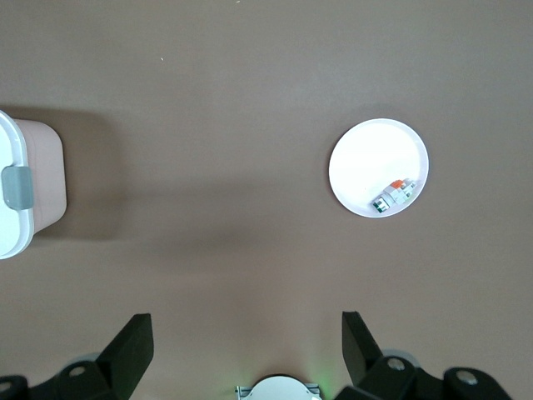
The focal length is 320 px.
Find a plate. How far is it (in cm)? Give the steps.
Location: (367, 163)
Opposite edges: (328, 168), (428, 168)
Span in pixels = 428 - 328 = 100 px
True span ≈ 18.7 cm
Depth = focal length * true span / span in pixels = 320 * 18.7 / 100 = 59.8 cm
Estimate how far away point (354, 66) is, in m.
0.575
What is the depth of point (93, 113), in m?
0.600
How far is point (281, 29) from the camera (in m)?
0.564
